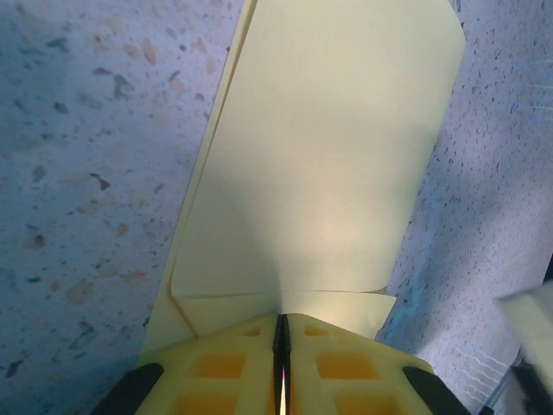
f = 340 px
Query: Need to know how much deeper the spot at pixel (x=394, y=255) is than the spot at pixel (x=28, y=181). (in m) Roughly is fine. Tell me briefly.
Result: Looks like 0.08 meters.
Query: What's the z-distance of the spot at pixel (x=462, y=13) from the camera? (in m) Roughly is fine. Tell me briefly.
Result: Roughly 0.12 meters.
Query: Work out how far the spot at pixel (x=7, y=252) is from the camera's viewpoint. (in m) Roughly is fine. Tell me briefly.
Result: Its depth is about 0.05 meters.
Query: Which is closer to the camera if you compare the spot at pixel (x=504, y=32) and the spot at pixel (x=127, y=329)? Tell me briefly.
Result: The spot at pixel (x=127, y=329), by the look of it.
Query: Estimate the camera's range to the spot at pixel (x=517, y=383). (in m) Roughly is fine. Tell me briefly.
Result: 0.13 meters from the camera.
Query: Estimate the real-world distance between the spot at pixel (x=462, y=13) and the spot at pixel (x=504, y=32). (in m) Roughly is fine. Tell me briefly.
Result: Around 0.05 meters, point to point.
